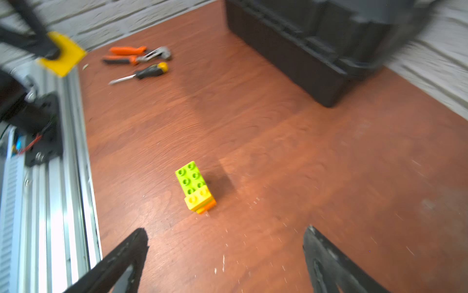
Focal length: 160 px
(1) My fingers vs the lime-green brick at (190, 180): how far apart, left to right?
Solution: Left 0.054 meters.
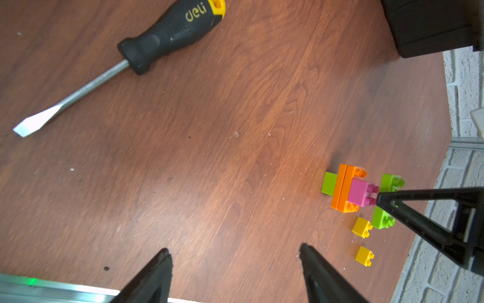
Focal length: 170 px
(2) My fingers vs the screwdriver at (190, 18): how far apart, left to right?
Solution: Left 0.036 meters.
